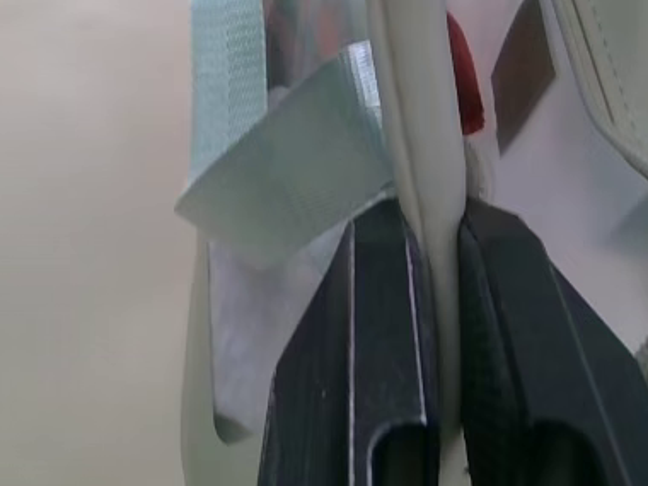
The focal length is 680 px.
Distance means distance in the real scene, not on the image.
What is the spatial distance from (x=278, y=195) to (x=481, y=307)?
0.06 m

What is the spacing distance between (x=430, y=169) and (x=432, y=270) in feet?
0.04

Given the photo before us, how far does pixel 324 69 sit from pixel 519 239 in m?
0.04

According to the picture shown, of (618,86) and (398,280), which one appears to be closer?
(398,280)

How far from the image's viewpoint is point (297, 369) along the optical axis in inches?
2.64

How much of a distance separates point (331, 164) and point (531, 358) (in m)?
0.05

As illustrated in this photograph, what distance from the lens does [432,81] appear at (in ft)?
0.28

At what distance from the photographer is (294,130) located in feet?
0.35

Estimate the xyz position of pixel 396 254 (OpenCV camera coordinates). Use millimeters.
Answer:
(8, 1, 75)

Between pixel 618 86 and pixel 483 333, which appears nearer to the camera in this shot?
pixel 483 333

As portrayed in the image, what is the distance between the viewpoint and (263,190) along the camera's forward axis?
0.12 meters

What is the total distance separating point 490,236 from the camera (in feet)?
0.25

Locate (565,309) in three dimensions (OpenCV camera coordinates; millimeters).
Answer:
(24, 7, 67)

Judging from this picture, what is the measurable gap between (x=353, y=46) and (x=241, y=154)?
37 mm

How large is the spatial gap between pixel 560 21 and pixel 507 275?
58 millimetres

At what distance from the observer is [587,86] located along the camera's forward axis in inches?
4.02

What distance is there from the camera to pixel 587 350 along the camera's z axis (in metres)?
0.06

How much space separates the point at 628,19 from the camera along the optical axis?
0.347ft

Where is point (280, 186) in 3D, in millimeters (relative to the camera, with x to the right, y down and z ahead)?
(-7, -10, 118)

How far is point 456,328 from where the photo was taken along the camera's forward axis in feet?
0.25
